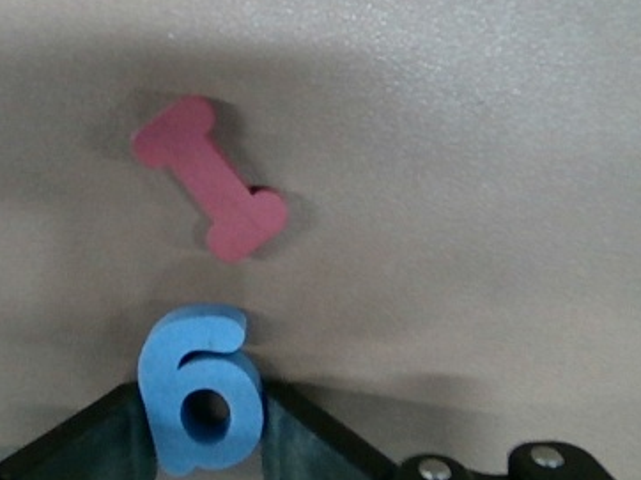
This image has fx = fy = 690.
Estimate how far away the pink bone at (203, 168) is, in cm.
13.1
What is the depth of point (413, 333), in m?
0.14
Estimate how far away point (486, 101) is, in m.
0.14
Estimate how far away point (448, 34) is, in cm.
13.5
